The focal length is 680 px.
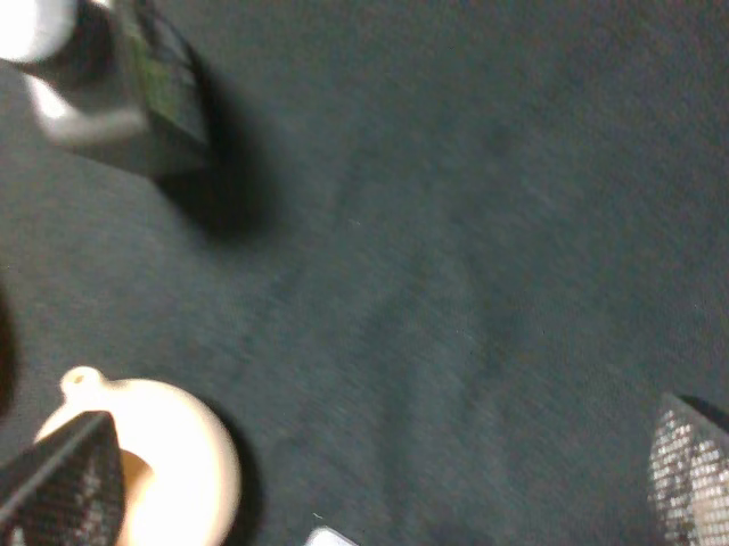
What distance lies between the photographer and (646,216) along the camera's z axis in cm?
32.6

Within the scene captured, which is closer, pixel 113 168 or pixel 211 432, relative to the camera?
pixel 211 432

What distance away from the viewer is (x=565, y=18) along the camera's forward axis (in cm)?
32.3

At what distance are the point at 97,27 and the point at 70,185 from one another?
14.6 centimetres

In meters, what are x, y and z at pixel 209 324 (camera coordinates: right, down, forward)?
(-0.074, 0.023, 0.331)

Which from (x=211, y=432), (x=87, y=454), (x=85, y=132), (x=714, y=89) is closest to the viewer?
(x=87, y=454)

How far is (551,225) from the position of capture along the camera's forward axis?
12.88 inches

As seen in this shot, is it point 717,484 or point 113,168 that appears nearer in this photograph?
point 717,484

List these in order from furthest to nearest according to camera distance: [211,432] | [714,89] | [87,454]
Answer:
[714,89]
[211,432]
[87,454]

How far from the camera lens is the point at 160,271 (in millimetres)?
332

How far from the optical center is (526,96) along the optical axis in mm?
325

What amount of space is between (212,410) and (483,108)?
0.636 feet

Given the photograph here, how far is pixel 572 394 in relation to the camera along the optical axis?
0.330 m

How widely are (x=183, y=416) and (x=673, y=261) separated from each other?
23.4 centimetres

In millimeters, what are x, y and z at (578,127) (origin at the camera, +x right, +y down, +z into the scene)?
(102, -70, 325)

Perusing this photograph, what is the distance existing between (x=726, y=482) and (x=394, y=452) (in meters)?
0.235

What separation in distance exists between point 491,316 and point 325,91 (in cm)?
13.4

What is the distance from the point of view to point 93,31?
20.3 centimetres

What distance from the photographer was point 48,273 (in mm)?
334

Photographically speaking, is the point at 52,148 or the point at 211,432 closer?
the point at 211,432

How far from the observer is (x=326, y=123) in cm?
32.8

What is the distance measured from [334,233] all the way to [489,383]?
4.09 inches

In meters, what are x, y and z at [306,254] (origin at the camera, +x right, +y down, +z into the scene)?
(-0.026, -0.011, 0.330)
